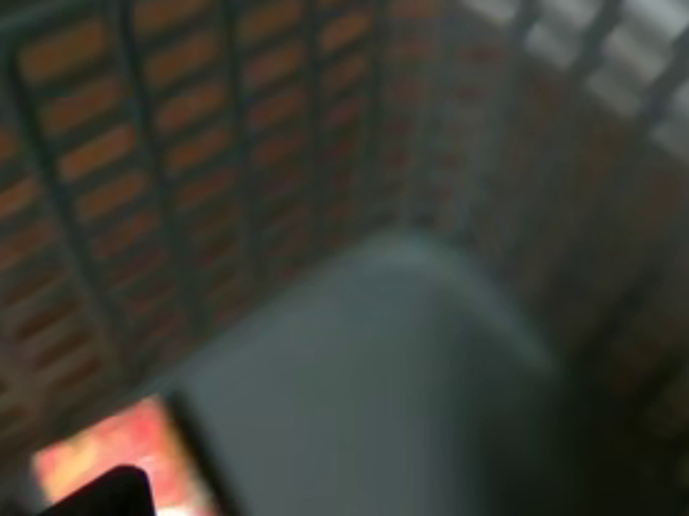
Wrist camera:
Input: Distance of the spot at pixel (x=228, y=272) from the lens? A rough figure will do.
Output: 39 centimetres
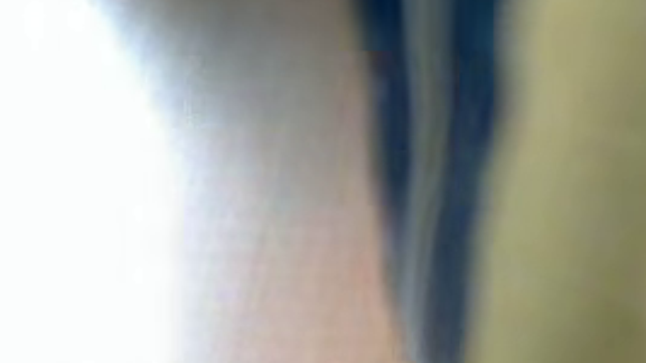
Input: Distance of the spot at pixel (x=339, y=68) from the lens? A rough figure will do.
Output: 10 centimetres
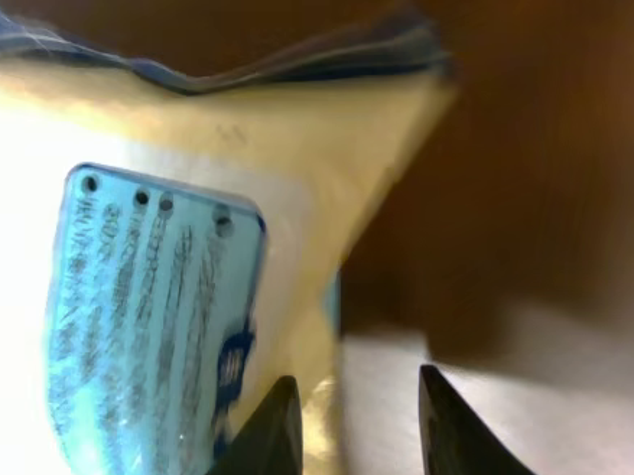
Input: Distance of the spot at pixel (x=610, y=223) from the lens? A rough figure will do.
Output: 9 centimetres
